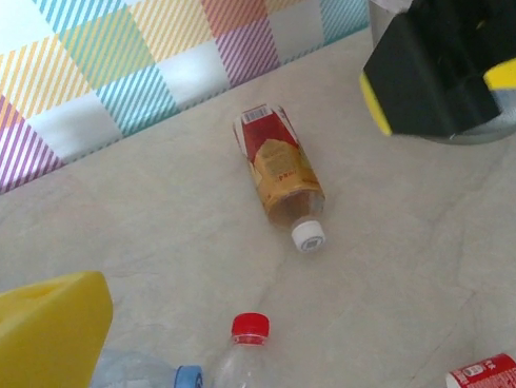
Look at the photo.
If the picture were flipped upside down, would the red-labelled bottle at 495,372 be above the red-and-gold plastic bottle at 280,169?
yes
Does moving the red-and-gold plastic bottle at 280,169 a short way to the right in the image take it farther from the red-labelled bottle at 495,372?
no
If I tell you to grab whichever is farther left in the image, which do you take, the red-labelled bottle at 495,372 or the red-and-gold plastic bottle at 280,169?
the red-and-gold plastic bottle
